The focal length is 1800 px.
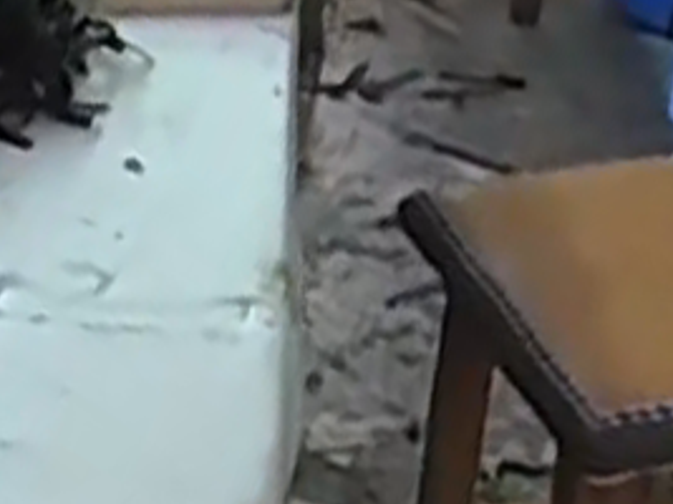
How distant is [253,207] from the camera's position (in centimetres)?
83.3

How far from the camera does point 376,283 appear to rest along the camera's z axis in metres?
2.231

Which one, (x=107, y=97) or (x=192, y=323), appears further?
(x=107, y=97)

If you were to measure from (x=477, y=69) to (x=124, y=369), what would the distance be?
2.299 meters

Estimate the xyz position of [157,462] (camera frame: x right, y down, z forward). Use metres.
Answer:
(-0.066, 0.078, 0.665)

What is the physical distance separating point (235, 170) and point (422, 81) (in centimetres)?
207.7

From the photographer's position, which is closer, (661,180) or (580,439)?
(580,439)

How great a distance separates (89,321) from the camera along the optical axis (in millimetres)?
750

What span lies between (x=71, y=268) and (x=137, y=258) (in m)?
0.029

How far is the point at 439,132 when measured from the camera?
9.047ft

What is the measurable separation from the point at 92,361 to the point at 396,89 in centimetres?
220.9

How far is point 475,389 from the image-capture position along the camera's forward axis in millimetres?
1366

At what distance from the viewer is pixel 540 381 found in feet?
3.938

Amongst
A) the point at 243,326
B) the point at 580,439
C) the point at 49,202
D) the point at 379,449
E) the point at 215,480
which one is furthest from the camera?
the point at 379,449

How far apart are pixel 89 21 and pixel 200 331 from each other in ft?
1.003

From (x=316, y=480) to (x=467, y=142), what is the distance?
38.62 inches

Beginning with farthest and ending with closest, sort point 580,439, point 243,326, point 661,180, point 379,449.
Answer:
point 379,449 > point 661,180 > point 580,439 > point 243,326

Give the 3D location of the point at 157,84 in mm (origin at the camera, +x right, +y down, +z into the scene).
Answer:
(-96, -90, 963)

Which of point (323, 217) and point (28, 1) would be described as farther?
point (323, 217)

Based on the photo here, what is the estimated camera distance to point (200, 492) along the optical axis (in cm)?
65.0

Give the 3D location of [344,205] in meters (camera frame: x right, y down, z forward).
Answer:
(0.010, -0.066, 2.542)

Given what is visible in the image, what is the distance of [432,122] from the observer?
277.9 cm

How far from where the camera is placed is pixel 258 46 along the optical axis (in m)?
1.003
